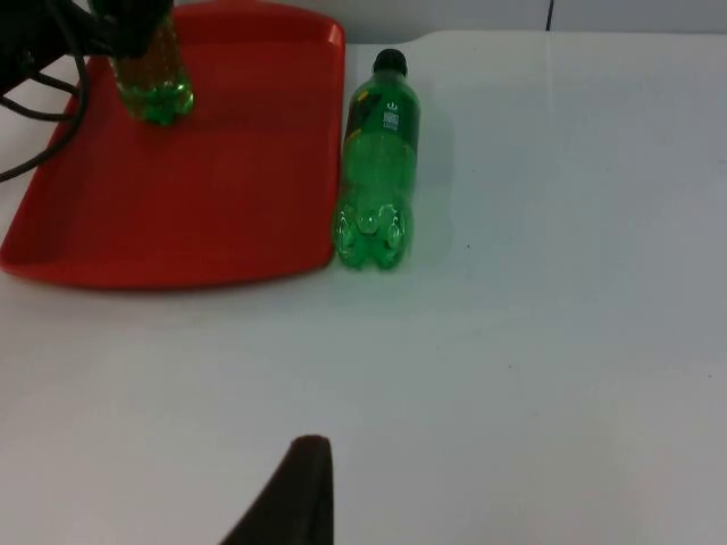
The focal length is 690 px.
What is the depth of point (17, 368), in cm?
47.7
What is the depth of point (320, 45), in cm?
71.3
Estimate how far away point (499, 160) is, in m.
0.589
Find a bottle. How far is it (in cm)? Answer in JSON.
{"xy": [372, 221], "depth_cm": 48.1}
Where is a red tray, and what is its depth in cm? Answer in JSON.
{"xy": [220, 198], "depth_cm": 57.5}
